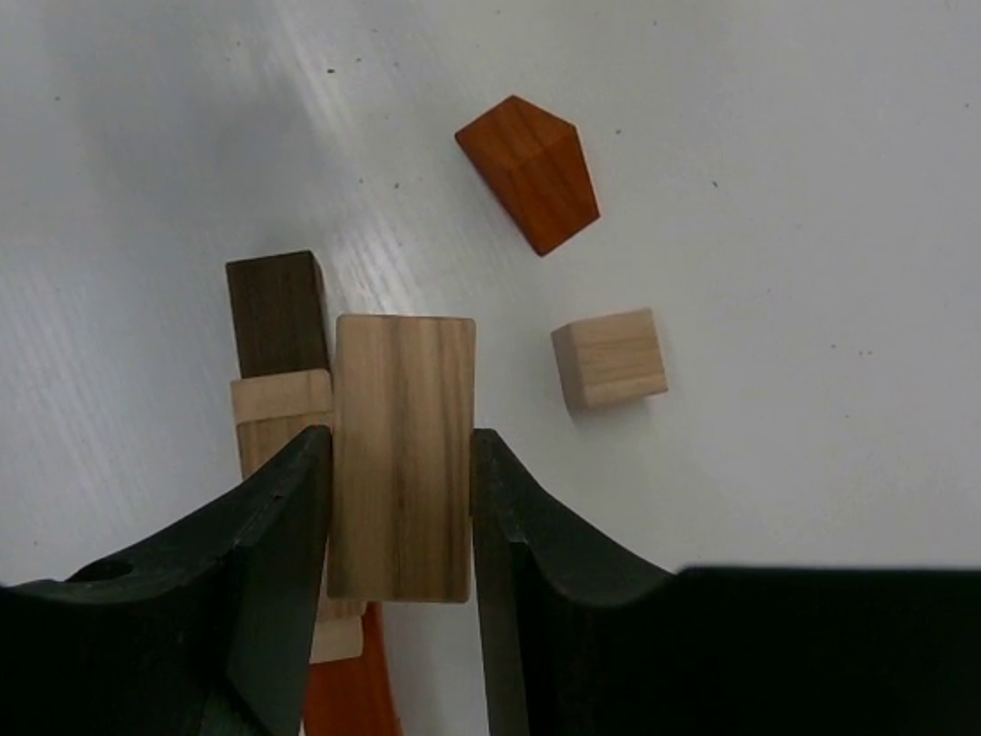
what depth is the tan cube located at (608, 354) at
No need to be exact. Seen from the camera, the tan cube located at (608, 354) lies at a depth of 24 cm.
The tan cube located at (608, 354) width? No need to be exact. The tan cube located at (608, 354) is approximately 4 cm in width.
